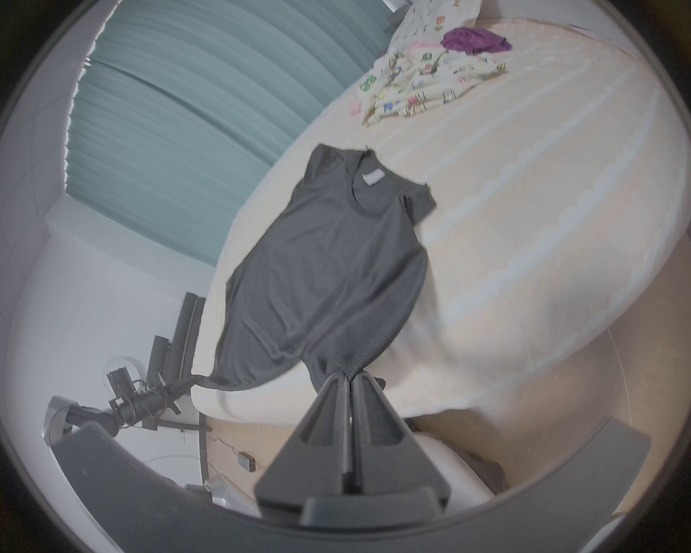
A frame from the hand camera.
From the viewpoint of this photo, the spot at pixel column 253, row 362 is 30.4 cm away.
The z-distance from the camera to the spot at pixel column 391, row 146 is 27.8 cm.
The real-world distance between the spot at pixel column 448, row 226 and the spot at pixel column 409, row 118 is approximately 27.3 cm.
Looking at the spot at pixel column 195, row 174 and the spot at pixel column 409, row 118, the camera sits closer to the spot at pixel column 409, row 118.
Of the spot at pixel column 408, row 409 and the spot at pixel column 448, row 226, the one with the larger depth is the spot at pixel column 448, row 226.
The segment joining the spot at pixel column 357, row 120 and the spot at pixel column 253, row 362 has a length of 66.1 cm.
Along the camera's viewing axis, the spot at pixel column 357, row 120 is 44.7 cm out.
